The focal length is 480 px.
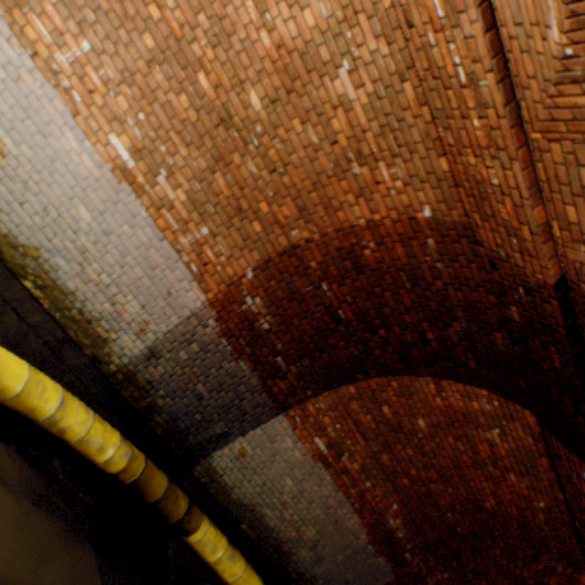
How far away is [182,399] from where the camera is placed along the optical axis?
251 inches

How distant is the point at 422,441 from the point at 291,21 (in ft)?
19.3

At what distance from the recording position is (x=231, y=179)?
18.3 ft

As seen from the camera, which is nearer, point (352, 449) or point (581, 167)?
point (581, 167)

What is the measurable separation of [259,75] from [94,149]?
1868 mm

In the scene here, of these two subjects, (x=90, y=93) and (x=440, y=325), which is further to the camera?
(x=440, y=325)

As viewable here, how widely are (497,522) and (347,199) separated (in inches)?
245

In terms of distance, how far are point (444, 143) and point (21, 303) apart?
15.0ft

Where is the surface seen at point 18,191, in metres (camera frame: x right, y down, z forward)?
(-2.95, -1.07, 4.95)

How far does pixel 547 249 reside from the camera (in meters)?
4.05

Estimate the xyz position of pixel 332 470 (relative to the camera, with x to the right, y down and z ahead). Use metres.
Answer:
(0.60, 2.86, 7.64)

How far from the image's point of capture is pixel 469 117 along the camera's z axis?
3.88m

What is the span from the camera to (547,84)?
3.14 metres

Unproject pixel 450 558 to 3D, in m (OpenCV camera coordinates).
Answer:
(2.81, 4.86, 8.87)

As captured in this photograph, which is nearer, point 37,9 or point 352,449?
point 37,9

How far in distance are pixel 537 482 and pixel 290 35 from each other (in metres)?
6.49

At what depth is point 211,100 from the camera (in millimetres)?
5169

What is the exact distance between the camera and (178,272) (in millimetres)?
5810

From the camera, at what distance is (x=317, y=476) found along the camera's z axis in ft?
24.9

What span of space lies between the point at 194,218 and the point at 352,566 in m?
6.86

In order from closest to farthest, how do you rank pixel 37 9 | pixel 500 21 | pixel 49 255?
pixel 500 21 → pixel 37 9 → pixel 49 255

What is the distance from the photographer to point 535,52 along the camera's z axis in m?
3.11

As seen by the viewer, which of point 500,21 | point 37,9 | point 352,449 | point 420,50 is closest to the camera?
point 500,21
